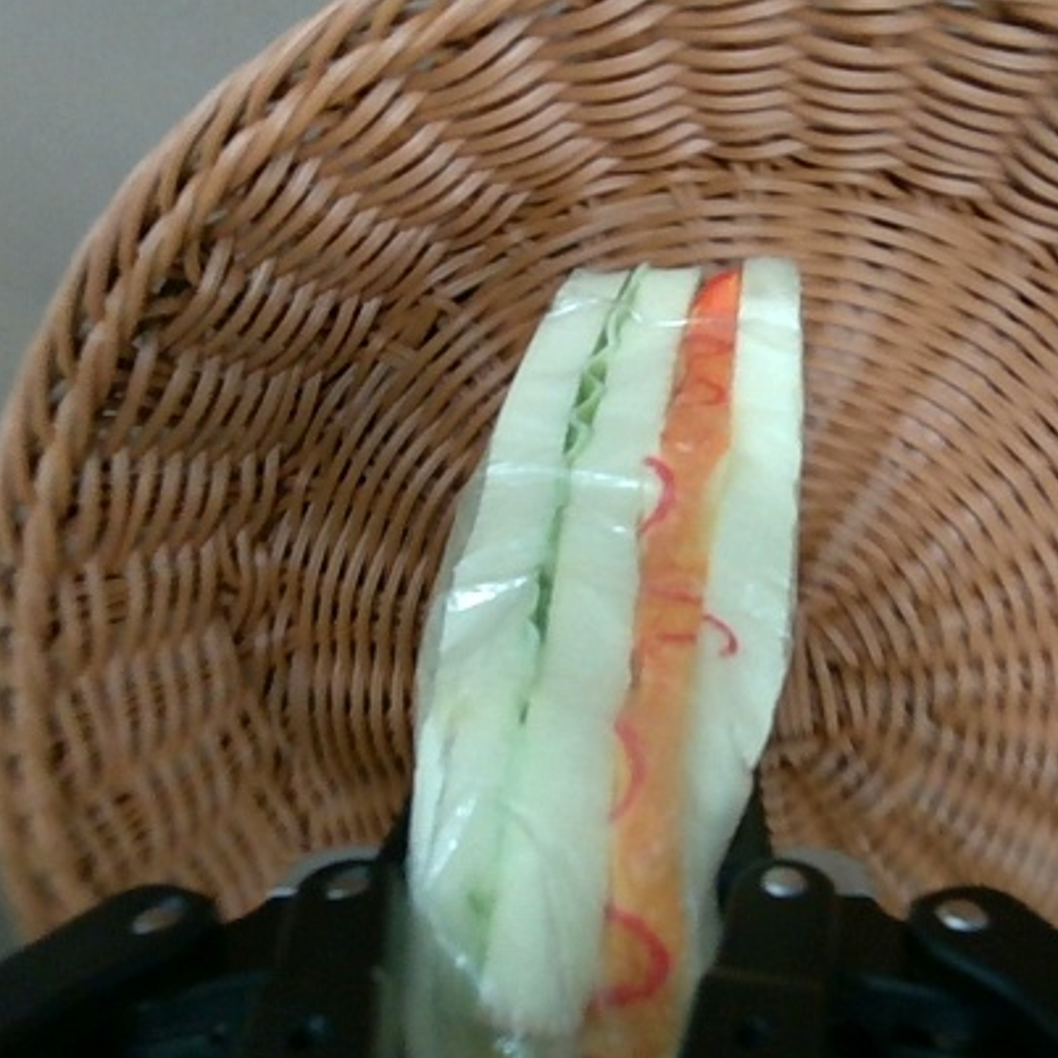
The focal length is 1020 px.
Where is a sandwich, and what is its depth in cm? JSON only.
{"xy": [611, 669], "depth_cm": 13.2}
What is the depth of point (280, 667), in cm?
23.5
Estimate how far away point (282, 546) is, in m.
0.230
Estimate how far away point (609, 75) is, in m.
0.189
